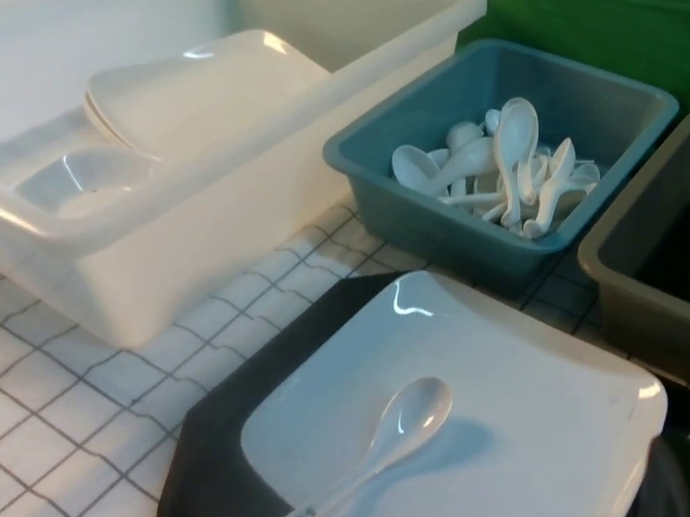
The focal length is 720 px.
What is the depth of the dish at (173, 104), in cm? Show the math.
True size ≈ 24.2 cm
Opposite edges: (104, 126), (318, 65)
Size in the image = √((318 - 104)² + (126 - 65)²) = 223 px
Depth = focal length × true size / size in the image = 720 × 24.2 / 223 = 78.1 cm
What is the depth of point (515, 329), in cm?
57.9
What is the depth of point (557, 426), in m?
0.530
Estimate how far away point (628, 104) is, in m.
0.723
